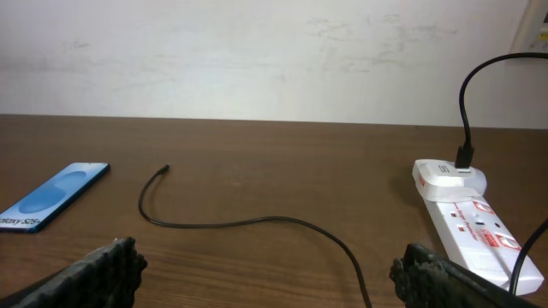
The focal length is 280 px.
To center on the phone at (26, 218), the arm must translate left.
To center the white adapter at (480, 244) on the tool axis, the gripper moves 209 millimeters to the right and 127 millimeters down.
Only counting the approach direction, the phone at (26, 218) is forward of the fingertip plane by 220 millimeters.
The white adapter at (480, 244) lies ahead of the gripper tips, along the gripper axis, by 143 millimeters.
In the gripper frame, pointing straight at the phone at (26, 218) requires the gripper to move down.
